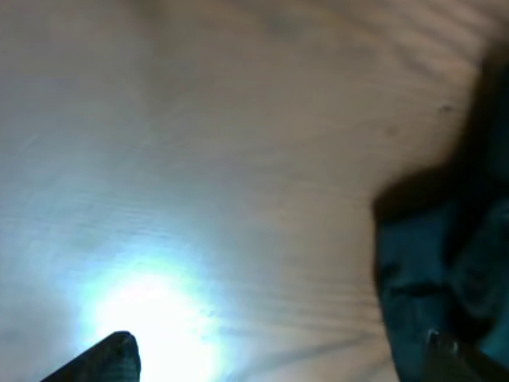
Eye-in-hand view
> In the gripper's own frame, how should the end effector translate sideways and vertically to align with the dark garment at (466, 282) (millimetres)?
114 right, 82 down
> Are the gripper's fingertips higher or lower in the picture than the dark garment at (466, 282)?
lower
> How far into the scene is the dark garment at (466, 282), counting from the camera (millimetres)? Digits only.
254
